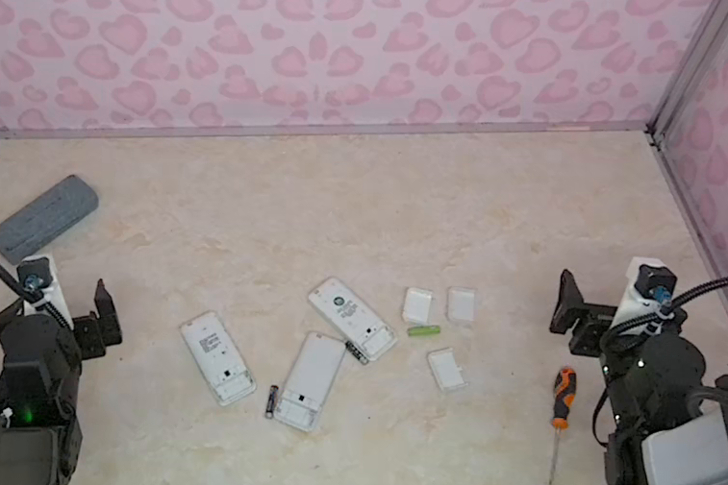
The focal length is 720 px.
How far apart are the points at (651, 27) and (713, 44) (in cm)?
9.6
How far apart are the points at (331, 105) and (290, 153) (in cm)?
11.0
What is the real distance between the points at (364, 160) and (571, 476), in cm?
55.6
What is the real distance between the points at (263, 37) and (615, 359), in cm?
67.0
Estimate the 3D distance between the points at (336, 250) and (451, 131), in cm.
33.7
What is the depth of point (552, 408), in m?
0.915
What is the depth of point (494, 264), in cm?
106.3
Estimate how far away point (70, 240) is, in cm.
109.0
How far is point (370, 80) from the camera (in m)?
1.189
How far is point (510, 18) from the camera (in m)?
1.110
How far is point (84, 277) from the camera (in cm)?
105.0
